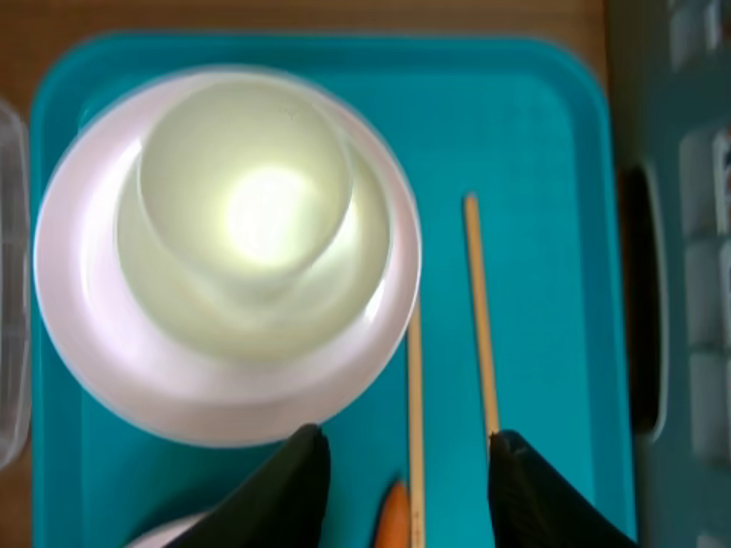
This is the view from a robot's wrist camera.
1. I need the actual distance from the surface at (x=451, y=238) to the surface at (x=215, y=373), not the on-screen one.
5.7 in
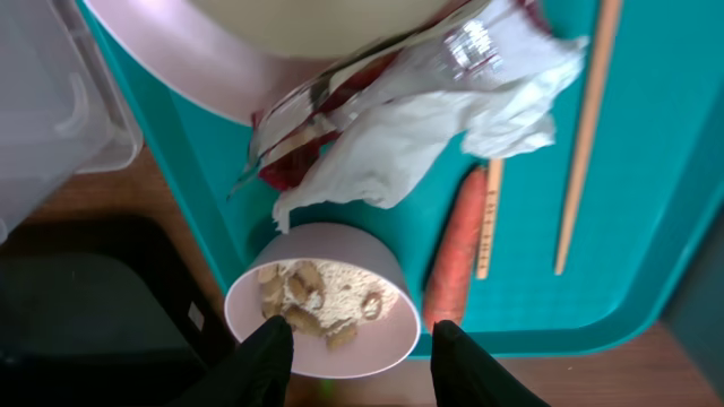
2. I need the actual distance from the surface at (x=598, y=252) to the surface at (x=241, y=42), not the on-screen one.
9.6 in
